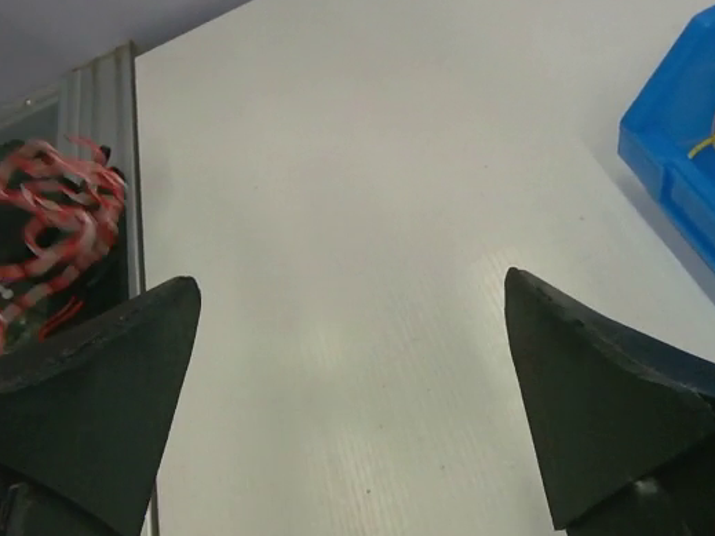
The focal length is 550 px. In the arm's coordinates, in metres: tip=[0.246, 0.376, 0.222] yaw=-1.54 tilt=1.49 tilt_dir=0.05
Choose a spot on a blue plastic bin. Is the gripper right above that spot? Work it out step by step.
Blue plastic bin: at (714, 203)
Spot straight below the gripper: (459, 444)
Offset right in the image ≈ 0.149 m
Offset up in the image ≈ 0.090 m
Image right, in the arm's axes = (cos(yaw), sin(yaw)) = (cos(-1.54), sin(-1.54)) = (0.031, -1.000)
Image up, in the arm's axes = (-sin(yaw), cos(yaw)) = (1.000, 0.031)
Move = offset right · image right + offset up · image up = 0.149 · (0.031, -1.000) + 0.090 · (1.000, 0.031) = (0.095, -0.146) m
Target = tip + move = (0.246, 0.376) + (0.095, -0.146) = (0.341, 0.230) m
Length of the move = √(0.095² + (-0.146)²) = 0.174 m
Lined up (within 0.02 m)? 0.174 ≥ 0.02, so no
